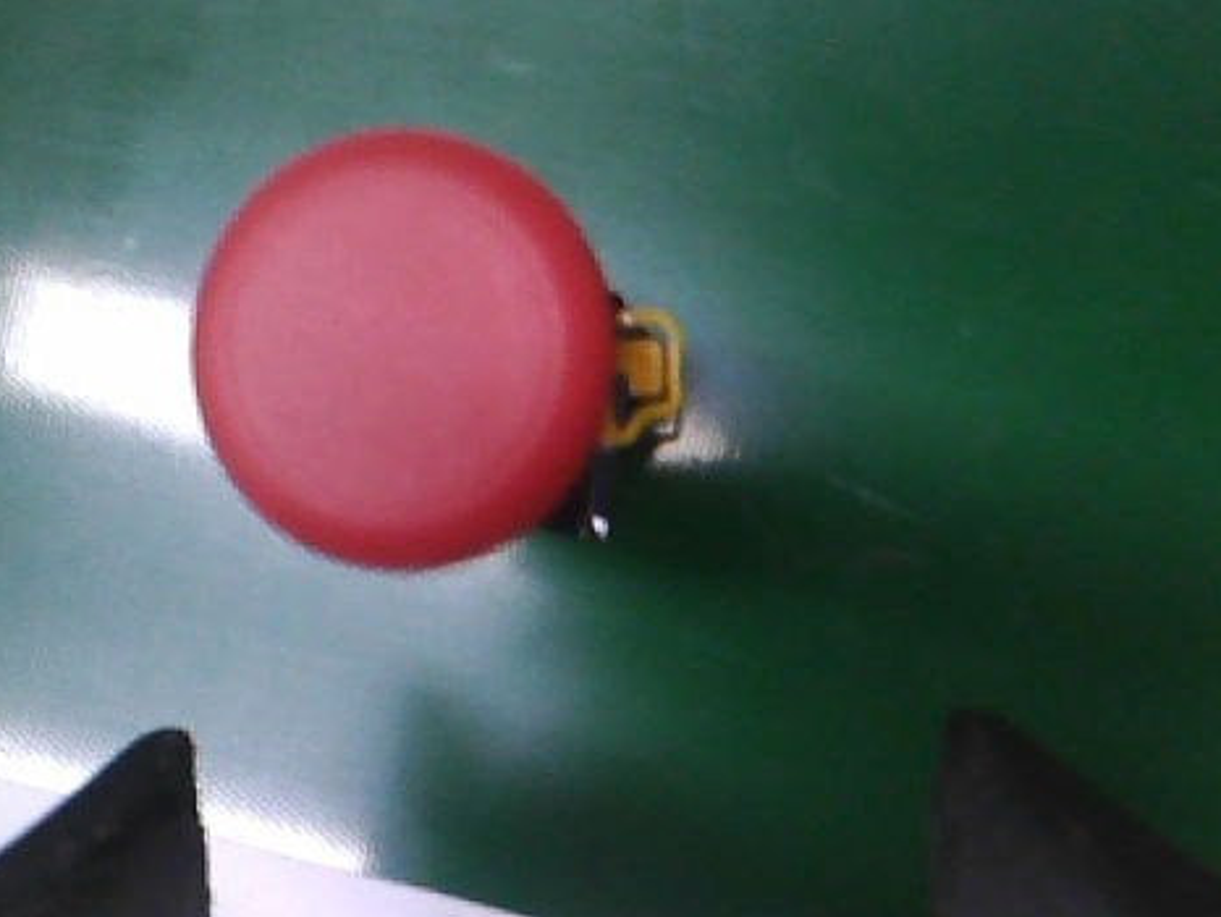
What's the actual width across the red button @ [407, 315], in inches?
It's about 1.1 in across.

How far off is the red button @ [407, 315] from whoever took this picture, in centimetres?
About 8.7 cm.

